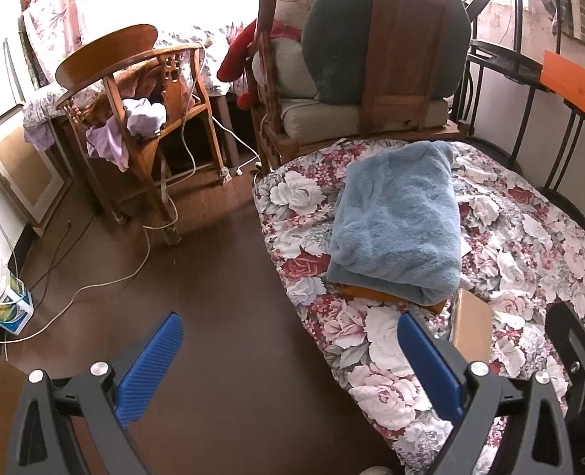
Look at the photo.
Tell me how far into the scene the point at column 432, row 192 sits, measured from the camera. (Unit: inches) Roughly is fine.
13 in
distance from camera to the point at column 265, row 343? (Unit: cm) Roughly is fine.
70 cm
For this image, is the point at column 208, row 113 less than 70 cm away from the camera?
No
